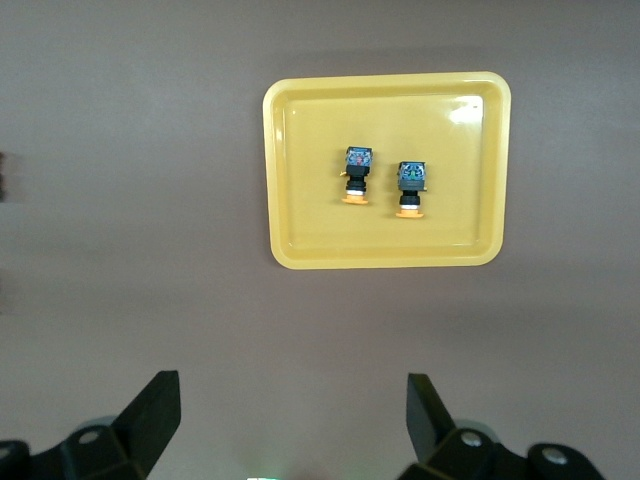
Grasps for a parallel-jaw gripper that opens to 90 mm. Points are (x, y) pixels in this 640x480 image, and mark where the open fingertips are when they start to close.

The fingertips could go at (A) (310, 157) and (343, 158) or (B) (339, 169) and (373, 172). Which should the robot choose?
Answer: B

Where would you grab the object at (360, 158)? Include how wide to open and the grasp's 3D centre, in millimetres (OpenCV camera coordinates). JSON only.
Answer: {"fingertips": [[338, 173], [374, 176]], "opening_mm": 51, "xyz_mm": [49, -95, 557]}

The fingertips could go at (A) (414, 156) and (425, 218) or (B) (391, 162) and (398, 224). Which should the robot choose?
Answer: A

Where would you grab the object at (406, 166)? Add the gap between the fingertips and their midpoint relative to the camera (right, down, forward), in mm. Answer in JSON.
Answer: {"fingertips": [[389, 188], [427, 189]], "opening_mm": 54, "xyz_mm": [124, -76, 558]}

